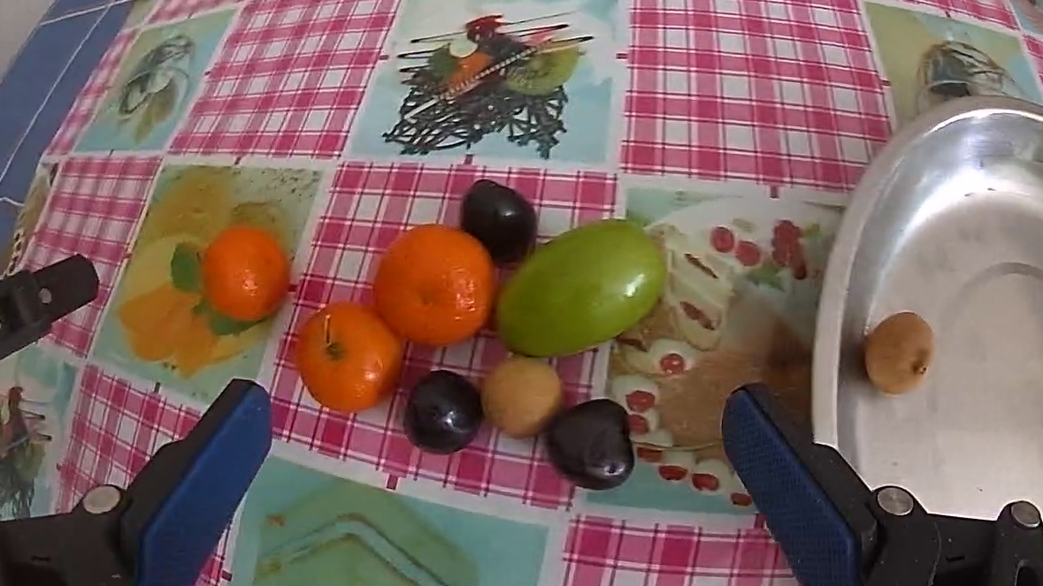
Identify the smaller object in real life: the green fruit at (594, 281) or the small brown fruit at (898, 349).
The small brown fruit.
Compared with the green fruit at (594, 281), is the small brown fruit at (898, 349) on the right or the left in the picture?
Right.
